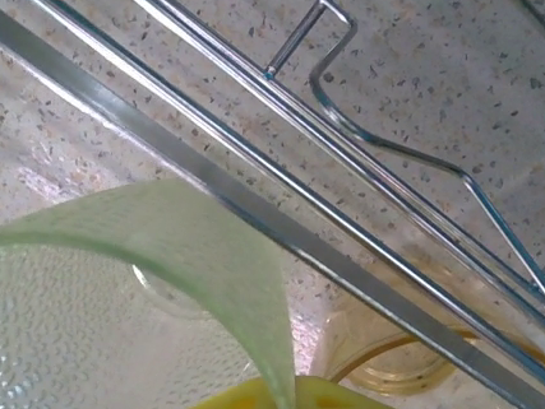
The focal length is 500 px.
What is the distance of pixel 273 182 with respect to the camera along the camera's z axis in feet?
0.608

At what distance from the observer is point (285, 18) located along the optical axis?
0.173 m

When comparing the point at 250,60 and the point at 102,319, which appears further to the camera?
the point at 250,60

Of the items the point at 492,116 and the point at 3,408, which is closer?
the point at 3,408

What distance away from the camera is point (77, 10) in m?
0.178

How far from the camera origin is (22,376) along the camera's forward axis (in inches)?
4.52

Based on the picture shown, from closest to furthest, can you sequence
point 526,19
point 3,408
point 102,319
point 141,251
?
point 141,251, point 3,408, point 102,319, point 526,19

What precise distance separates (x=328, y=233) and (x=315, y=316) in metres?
0.034

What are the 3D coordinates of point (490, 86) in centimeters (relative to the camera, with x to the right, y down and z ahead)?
(7.5, -4.1, 17.2)

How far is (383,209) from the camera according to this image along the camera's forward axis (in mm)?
185

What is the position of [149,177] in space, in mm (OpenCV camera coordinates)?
(-46, -10, 189)

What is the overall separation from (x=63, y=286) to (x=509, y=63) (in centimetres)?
15.7

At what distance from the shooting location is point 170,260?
0.081m

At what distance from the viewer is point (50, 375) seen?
12.0 cm

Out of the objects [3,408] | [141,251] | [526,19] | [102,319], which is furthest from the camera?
[526,19]

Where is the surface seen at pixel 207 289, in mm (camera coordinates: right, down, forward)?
(-10, 13, 78)

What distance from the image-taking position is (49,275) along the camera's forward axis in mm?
122

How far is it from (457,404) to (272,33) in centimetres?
16.1

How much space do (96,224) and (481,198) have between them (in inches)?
5.62

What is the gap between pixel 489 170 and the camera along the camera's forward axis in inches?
7.03

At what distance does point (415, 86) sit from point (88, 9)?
0.118m

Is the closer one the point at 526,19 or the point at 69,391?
the point at 69,391

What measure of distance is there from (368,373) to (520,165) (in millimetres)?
99
